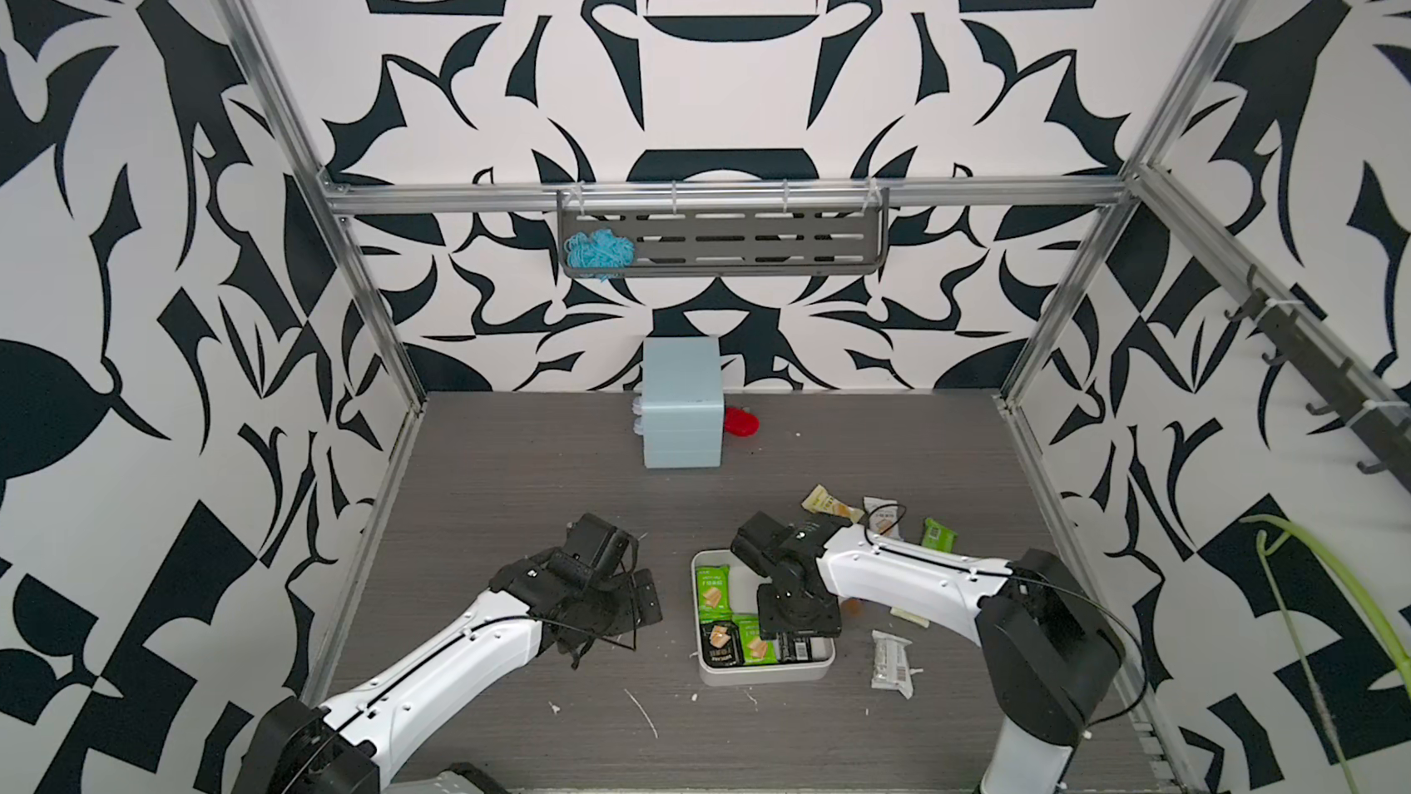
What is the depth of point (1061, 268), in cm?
105.7
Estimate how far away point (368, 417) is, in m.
1.107
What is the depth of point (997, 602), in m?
0.495
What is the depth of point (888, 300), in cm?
112.4
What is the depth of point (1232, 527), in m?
0.780
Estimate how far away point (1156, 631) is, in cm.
91.0
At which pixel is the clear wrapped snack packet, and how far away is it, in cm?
(893, 672), 87.1 cm
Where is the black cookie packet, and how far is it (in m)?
(720, 649), 0.873 m
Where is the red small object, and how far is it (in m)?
(739, 423), 1.175 m
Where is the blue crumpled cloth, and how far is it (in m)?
(604, 252), 0.924 m
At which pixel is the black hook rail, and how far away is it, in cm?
(1341, 387), 60.2 cm
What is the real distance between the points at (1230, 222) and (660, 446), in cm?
81.5
